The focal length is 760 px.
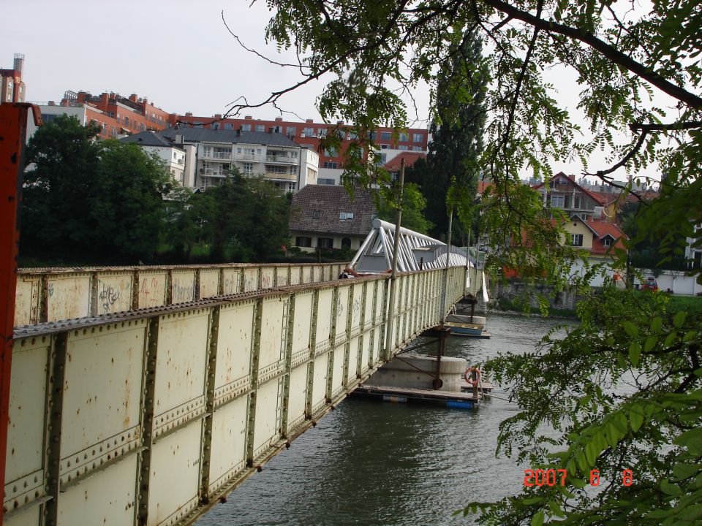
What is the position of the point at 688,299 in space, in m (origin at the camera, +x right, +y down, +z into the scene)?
(28.21, 3.09, 63.66)

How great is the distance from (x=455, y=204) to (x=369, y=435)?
1787cm

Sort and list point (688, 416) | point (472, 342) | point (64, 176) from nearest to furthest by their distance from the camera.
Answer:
point (688, 416), point (472, 342), point (64, 176)

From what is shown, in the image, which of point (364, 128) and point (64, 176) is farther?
point (64, 176)

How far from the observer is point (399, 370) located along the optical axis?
112ft

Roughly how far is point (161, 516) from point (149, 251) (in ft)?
220

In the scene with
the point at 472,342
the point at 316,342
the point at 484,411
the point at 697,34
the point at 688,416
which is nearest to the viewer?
the point at 688,416

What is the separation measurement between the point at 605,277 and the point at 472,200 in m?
2.42

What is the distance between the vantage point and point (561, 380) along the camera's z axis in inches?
368

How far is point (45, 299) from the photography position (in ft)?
48.3

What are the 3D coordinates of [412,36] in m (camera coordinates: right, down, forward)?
(0.71, -2.63, 8.86)

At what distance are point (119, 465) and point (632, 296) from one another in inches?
228

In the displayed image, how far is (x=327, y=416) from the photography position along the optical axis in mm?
28188

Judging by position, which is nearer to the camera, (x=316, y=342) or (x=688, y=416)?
(x=688, y=416)

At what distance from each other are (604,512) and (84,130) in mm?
76066

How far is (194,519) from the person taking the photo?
835 centimetres

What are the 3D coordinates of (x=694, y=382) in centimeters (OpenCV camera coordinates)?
(284, 99, 630)

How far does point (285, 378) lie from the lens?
1161 cm

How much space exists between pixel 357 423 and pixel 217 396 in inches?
753

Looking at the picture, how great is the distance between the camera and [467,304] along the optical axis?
7475cm

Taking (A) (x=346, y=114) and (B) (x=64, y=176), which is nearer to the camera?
(A) (x=346, y=114)

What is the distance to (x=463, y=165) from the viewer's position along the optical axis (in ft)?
30.3

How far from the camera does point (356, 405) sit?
30.3 m
